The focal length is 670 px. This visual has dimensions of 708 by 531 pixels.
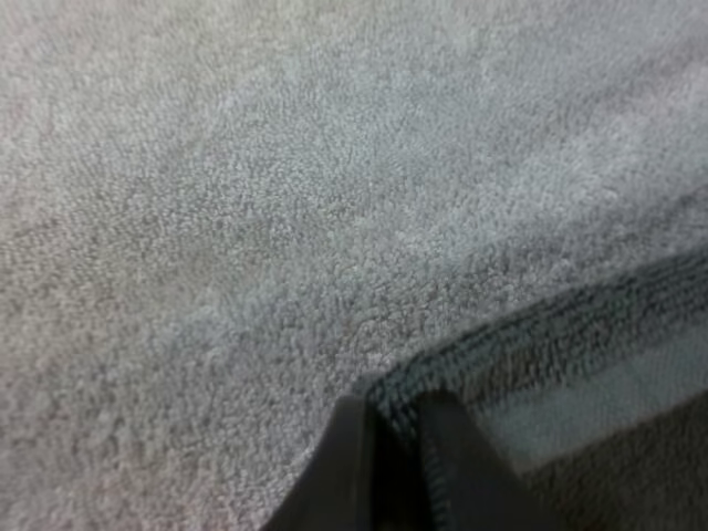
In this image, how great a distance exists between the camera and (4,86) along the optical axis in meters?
0.191

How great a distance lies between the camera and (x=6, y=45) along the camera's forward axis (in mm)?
196

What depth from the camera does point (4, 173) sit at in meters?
0.182

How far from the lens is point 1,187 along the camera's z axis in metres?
0.181

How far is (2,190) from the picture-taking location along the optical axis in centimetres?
18.0
